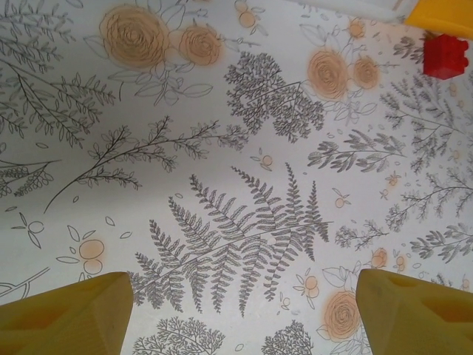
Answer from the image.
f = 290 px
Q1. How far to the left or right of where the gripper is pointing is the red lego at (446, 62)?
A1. 7.4 in to the right

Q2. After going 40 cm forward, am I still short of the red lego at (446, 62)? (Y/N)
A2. N

